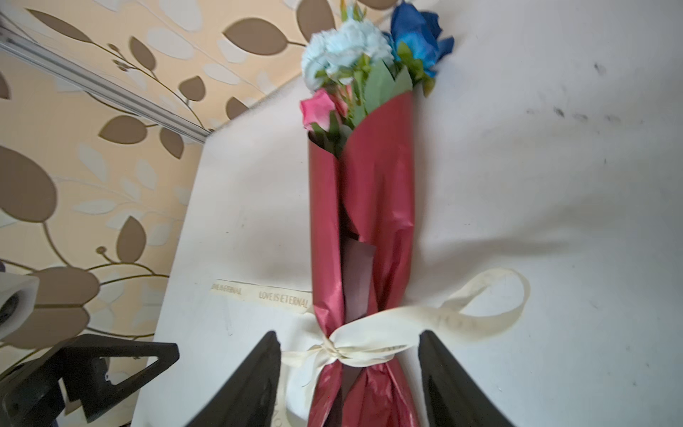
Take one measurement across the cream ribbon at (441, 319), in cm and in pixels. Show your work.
Real size ≈ 20.9 cm
Edges: (313, 369), (529, 285)
Size in the image = sqrt((529 - 313)^2 + (369 - 285)^2) = 232 px
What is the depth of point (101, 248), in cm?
57.3
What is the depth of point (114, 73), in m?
0.559
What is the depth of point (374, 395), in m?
0.203
